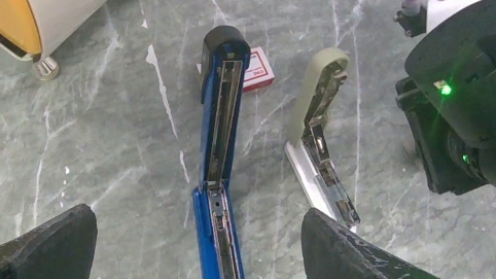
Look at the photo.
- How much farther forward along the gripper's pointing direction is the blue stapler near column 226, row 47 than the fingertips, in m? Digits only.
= 0.150
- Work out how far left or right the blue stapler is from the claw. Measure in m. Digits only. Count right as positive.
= 0.012
